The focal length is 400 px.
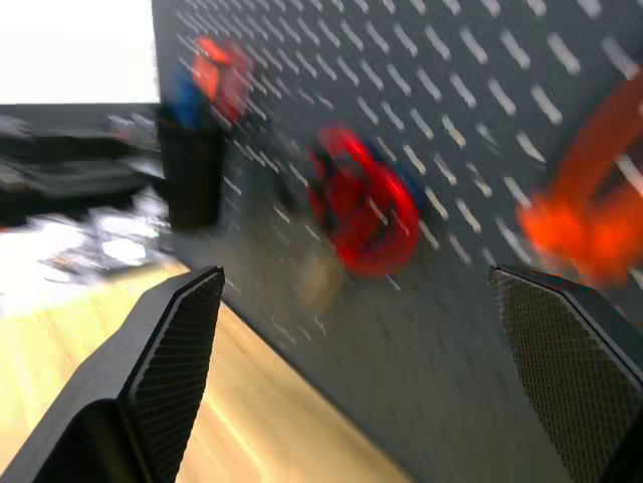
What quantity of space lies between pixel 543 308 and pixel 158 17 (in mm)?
533

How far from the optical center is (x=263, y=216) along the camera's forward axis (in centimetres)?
38.6

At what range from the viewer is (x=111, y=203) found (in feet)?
0.73

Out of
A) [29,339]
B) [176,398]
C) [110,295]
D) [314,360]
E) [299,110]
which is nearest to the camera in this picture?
[176,398]

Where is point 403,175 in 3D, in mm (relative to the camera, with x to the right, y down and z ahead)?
(53, -40, 241)

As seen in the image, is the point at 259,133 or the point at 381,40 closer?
the point at 381,40

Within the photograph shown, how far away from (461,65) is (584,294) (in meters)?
0.16

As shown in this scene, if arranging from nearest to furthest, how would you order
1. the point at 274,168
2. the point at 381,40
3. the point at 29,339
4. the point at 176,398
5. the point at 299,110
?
the point at 176,398, the point at 381,40, the point at 299,110, the point at 274,168, the point at 29,339

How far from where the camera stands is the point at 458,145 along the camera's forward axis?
0.21 metres

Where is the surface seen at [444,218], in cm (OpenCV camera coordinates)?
(7.5, -1.3, 23.1)

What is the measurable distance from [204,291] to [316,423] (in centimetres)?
33.2

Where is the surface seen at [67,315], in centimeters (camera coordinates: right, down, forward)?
(-31.9, 9.5, 50.7)

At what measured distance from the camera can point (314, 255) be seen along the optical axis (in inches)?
13.38

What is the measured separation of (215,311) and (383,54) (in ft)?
0.65

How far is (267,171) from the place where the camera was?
1.174ft

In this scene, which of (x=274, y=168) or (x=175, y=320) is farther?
(x=274, y=168)

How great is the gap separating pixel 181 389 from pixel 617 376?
0.242ft

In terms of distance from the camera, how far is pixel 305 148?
306 mm

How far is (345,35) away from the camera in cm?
25.0

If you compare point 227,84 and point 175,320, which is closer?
point 175,320

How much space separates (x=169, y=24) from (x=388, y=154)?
1.154ft

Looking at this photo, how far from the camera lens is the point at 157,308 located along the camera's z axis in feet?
0.24

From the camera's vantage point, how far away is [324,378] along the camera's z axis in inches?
15.77
